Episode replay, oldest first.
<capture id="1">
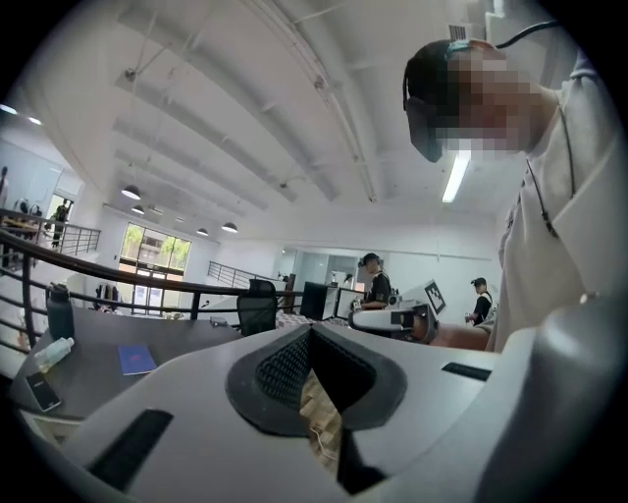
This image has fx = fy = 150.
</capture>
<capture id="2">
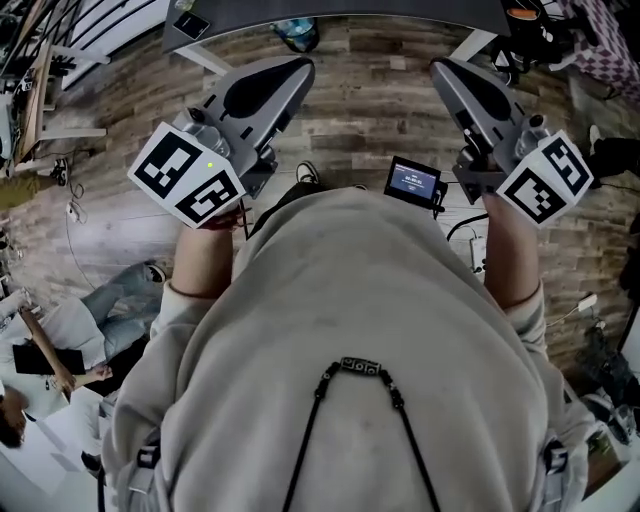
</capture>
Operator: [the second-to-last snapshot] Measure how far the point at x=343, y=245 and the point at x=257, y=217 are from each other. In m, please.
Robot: 3.48 m
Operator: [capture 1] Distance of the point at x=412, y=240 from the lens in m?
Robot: 2.71 m
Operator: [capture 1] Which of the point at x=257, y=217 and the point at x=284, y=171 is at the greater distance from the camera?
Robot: The point at x=257, y=217
